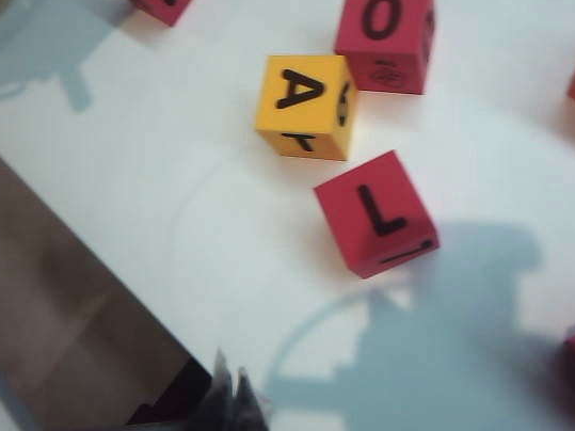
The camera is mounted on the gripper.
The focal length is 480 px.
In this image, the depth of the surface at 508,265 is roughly 28.1 cm.
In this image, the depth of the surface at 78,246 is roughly 135.2 cm.
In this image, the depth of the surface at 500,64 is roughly 30.7 cm.
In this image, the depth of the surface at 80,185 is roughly 39.3 cm.
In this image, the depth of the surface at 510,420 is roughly 26.4 cm.
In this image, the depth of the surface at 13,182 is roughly 148.6 cm.
